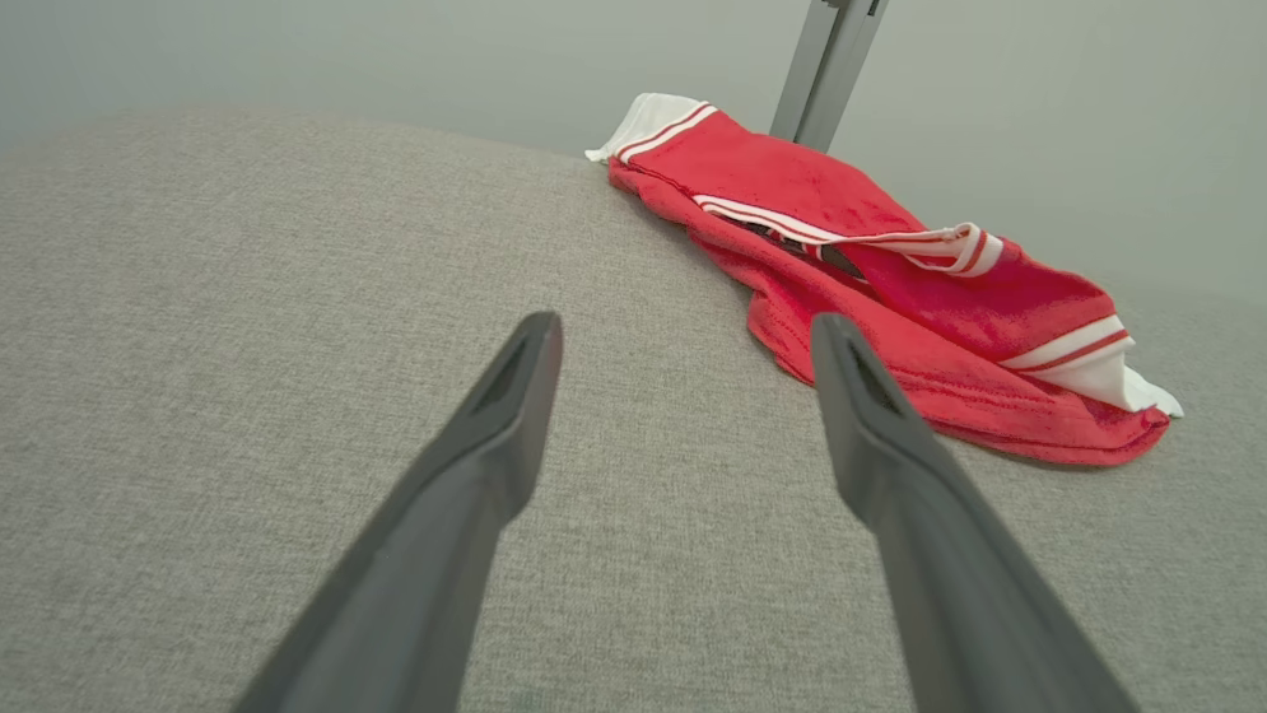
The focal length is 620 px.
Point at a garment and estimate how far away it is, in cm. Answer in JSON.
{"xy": [992, 330], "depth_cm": 28.5}
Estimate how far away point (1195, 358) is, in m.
0.382
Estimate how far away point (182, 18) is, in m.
0.615
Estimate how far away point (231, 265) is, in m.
0.257
